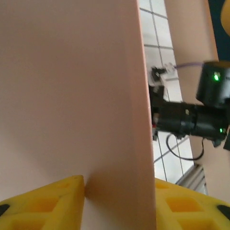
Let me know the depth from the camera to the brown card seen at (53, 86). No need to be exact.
4 inches
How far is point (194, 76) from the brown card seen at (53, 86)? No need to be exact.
26 inches
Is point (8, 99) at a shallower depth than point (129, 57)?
No
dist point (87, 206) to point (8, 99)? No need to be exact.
4 inches
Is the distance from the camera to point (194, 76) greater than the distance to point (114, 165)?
Yes
